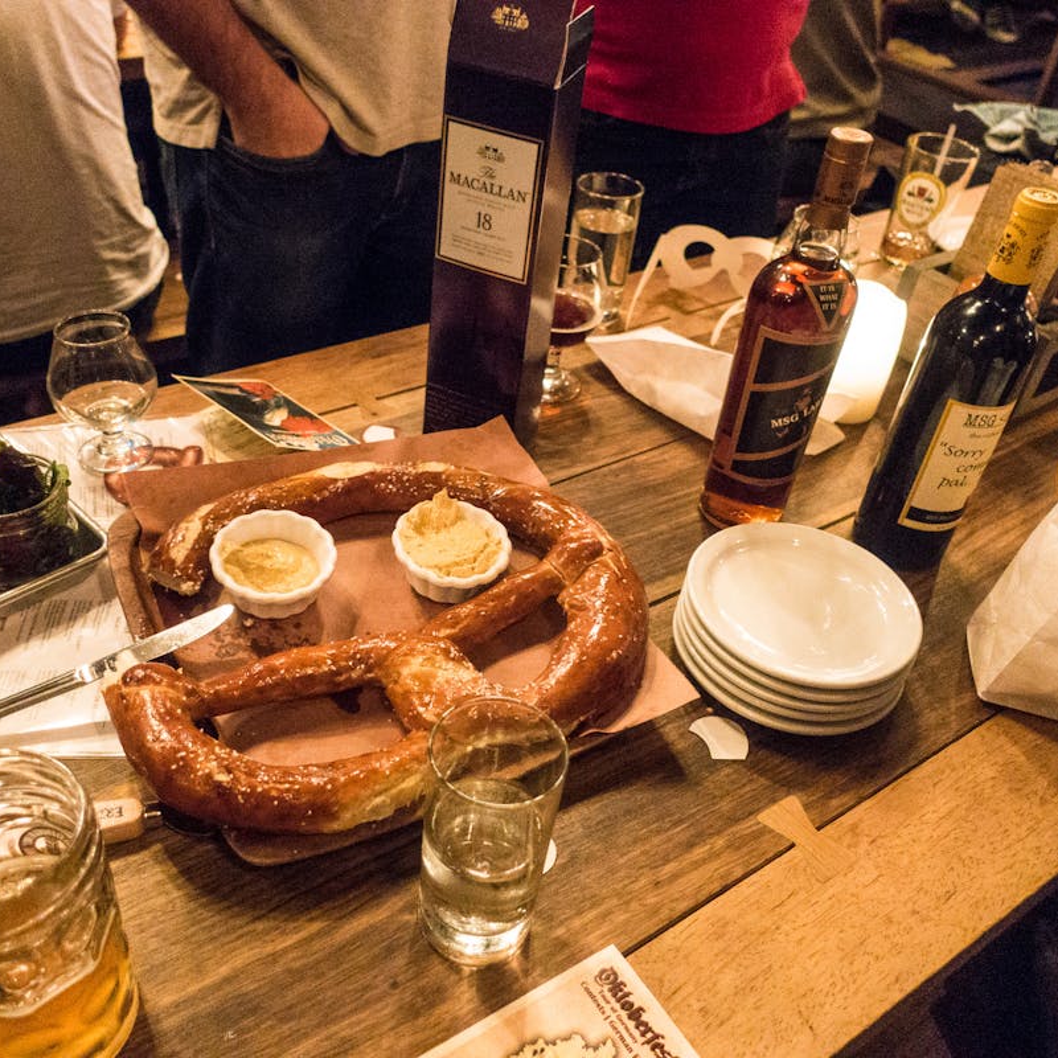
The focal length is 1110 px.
**Question:** What's the span of the wine bottle @ x=786, y=349 along its longest direction?
**Answer:** Around 26.8 cm

**Question:** What width must the gripper clear to close on the beer glass @ x=488, y=827?
**Answer:** Around 6.0 cm

**Question:** Grasp planning: width of the dark green wine bottle @ x=955, y=400?
**Answer:** Around 6.7 cm

**Question:** The beer glass @ x=488, y=827 and the dark green wine bottle @ x=955, y=400: which one is nearer to the camera?
**Answer:** The beer glass

**Question:** how far away is the wine bottle @ x=786, y=349 from the camera in this shot
**Answer:** Around 71.5 cm

